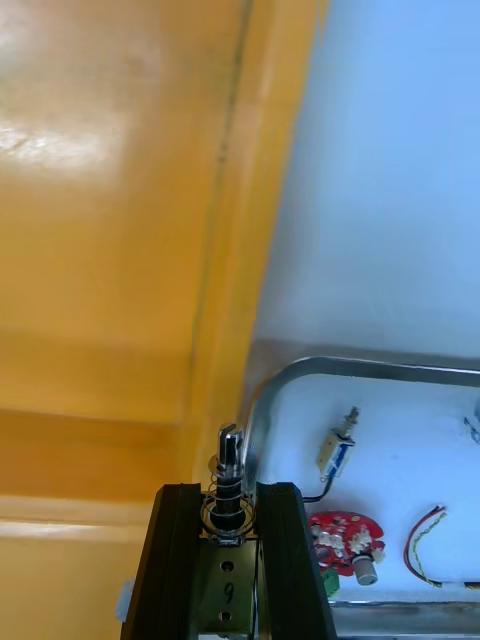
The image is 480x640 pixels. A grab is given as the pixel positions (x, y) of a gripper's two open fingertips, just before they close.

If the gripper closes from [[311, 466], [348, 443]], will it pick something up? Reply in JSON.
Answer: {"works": false, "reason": "finger_hits_object"}

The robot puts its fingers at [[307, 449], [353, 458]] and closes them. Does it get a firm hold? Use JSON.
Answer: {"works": true}

